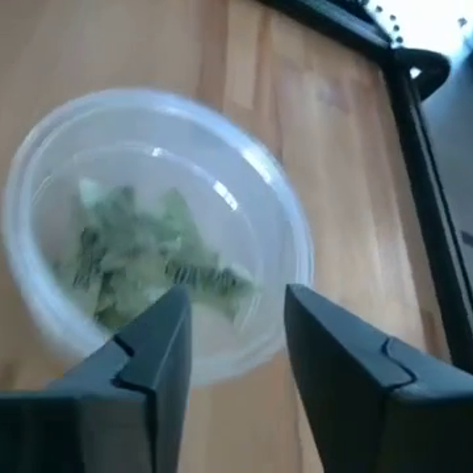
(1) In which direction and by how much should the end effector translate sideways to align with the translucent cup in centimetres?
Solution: That's 3.7 centimeters to the left.
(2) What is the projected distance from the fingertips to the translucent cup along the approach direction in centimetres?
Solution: Estimated 7.3 centimeters.
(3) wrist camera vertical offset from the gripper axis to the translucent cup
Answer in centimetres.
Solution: Shift 3.2 centimeters up to line up.
